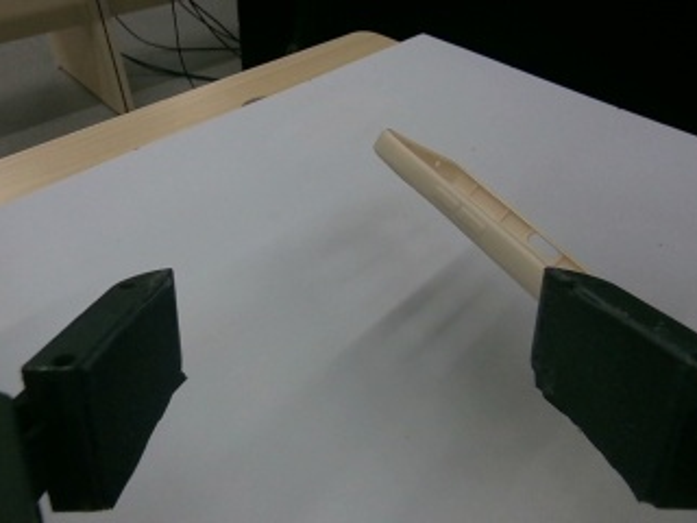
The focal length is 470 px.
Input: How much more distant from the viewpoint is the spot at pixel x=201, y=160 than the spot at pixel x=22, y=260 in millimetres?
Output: About 90 millimetres.
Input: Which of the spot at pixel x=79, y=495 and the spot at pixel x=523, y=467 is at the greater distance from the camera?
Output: The spot at pixel x=523, y=467.
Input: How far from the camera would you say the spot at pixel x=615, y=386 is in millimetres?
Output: About 81 millimetres.
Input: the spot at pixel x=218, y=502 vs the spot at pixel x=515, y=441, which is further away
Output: The spot at pixel x=515, y=441.
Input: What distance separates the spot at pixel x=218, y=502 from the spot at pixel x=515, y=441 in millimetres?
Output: About 147 millimetres.
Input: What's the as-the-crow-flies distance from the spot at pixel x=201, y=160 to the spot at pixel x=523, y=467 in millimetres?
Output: About 317 millimetres.
